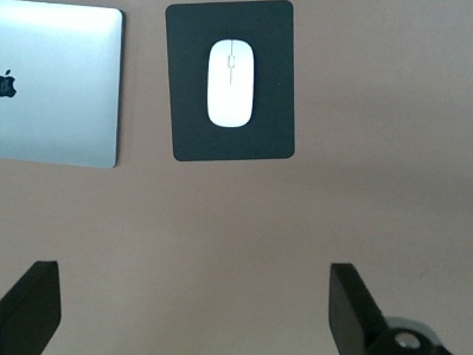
Q: To widen the gap between the mouse and the silver laptop, which way in the picture should the mouse be slid, left or right?
A: right
Q: If someone wrote a plus sign in front of their answer for the length of the silver laptop minus the length of the mouse, did they err?
A: no
Q: With pixel x increasing to the right, is the image centre's x minus the silver laptop's x-coordinate negative or positive?
A: positive
Q: If the silver laptop were tagged 'small' and the mouse tagged 'large', would the tags be wrong?
A: yes
